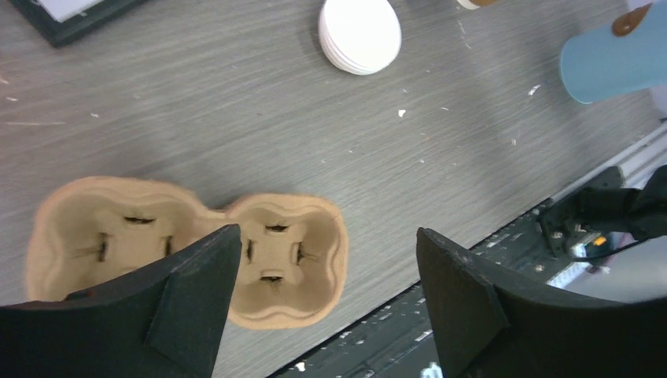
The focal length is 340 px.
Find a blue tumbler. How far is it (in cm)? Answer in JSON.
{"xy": [614, 57], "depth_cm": 44.5}
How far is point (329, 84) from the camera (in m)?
0.369
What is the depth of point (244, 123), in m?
0.334
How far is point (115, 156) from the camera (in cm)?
29.3
